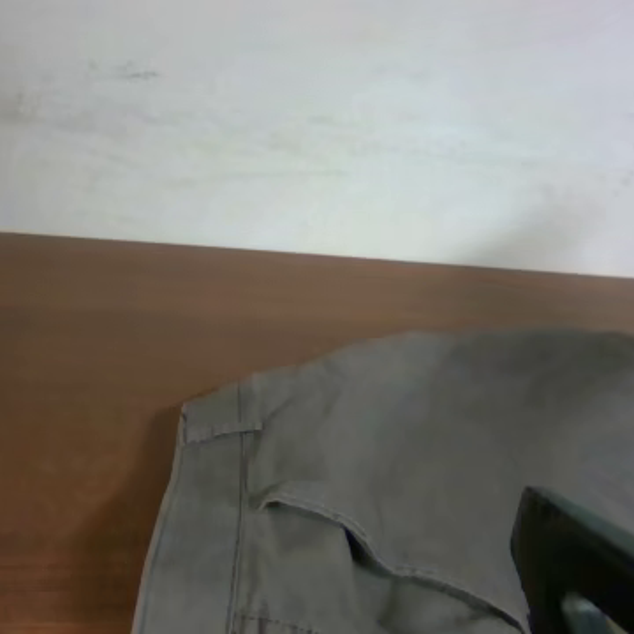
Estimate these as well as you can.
What is the remaining forward travel for the fingers to reach the grey fabric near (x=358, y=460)? Answer in meters. 0.216m
Tell me the sideways offset of the grey fabric relative to the end effector. Answer in meters. right: 0.075m
